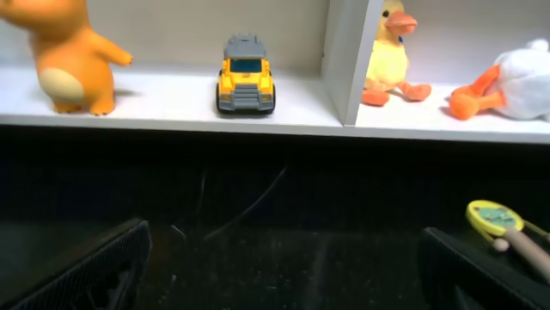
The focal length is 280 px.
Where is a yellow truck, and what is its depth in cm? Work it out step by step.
Pixel: (245, 87)
Opposite edges: (219, 73), (271, 74)
Size in pixels = sqrt((271 - 219)^2 + (74 - 73)^2) = 52 px
True size ≈ 5.4 cm
Depth = focal length * true size / size in pixels = 280 * 5.4 / 52 = 29.1 cm
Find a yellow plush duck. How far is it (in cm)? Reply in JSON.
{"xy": [388, 65], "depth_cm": 34.1}
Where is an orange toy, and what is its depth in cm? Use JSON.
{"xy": [73, 52], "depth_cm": 27.1}
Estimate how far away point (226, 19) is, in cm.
41.6
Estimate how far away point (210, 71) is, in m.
0.424
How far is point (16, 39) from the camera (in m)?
0.439
